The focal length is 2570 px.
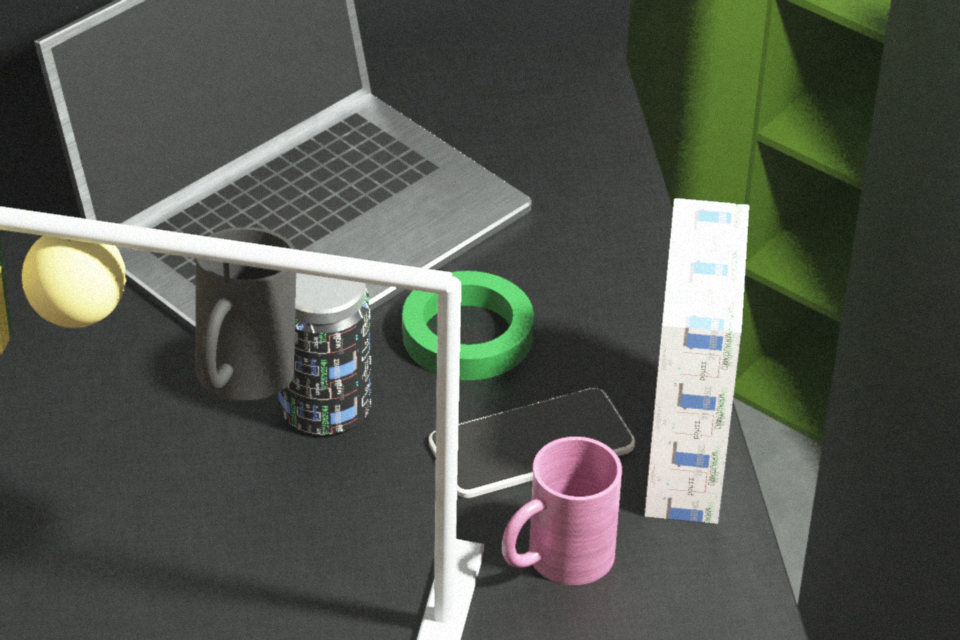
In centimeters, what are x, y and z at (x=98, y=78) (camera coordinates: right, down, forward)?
(-32.3, -20.5, 217.7)

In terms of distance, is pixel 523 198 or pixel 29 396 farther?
pixel 523 198

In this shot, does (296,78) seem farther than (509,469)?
Yes

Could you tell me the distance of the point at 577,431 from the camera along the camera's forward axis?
2.08 metres

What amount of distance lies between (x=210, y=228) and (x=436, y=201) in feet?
0.66

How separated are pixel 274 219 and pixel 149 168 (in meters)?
0.12

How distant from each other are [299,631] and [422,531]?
0.14 meters

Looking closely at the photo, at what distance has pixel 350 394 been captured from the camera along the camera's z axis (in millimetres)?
2054

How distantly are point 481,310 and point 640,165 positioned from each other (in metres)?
0.25

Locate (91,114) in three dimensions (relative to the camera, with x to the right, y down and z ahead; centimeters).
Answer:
(-33.0, -17.5, 218.3)

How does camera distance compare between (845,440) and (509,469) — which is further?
(845,440)

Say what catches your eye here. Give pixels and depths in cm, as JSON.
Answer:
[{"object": "box", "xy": [697, 360], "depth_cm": 190.4}, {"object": "phone", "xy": [524, 432], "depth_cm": 207.7}]

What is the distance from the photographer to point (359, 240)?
2244 mm

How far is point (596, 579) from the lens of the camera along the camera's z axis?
1971 millimetres

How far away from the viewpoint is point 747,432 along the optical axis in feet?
11.27

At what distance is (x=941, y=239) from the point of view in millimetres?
2450

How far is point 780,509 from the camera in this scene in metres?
3.33

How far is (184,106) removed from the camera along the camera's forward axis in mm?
2251
